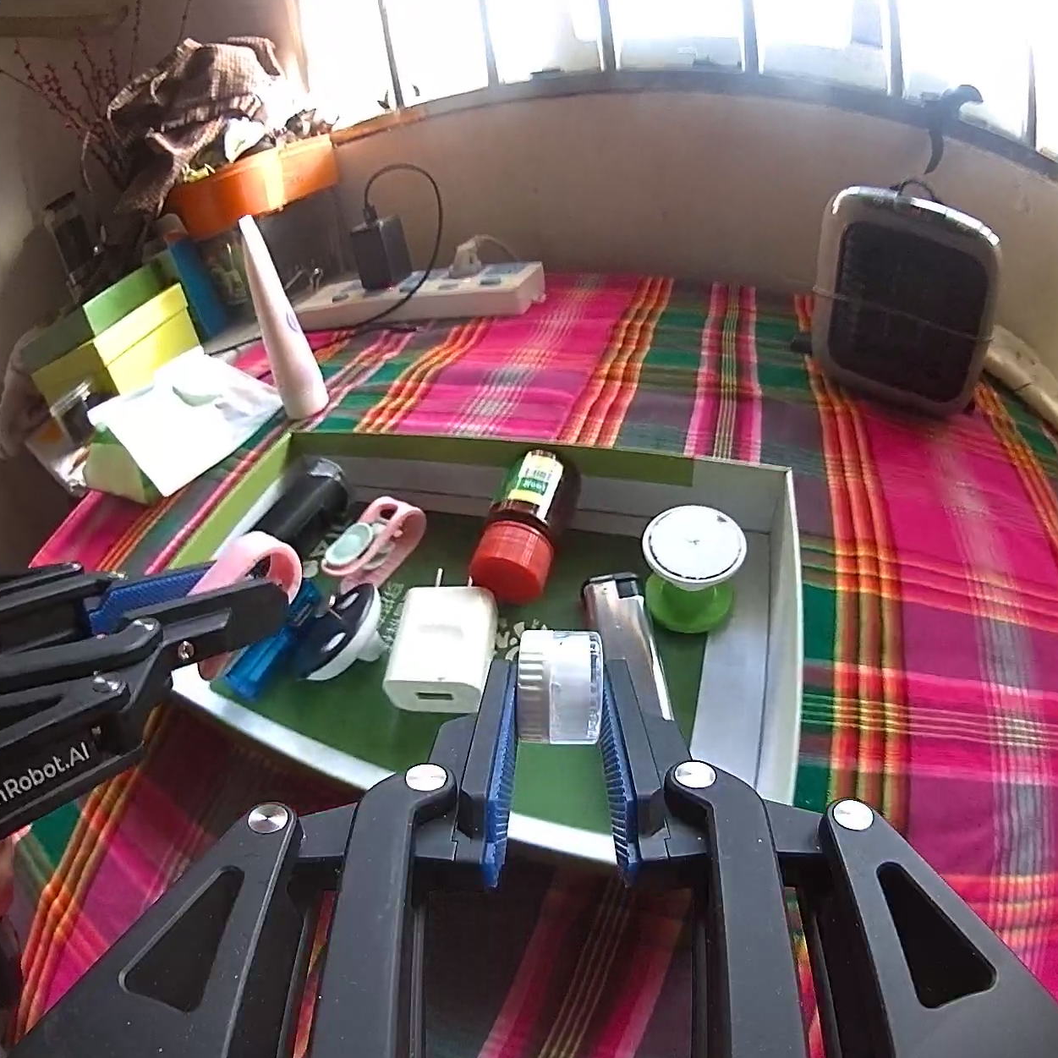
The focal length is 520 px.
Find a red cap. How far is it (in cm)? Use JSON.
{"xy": [511, 563], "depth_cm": 17.5}
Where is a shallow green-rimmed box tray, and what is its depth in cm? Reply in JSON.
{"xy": [736, 678], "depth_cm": 16.4}
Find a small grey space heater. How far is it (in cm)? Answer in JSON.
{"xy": [905, 293], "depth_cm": 22.2}
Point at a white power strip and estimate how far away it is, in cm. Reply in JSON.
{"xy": [506, 288], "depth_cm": 38.9}
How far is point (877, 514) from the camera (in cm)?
21.1
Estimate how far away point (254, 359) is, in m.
0.434
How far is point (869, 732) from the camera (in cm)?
14.4
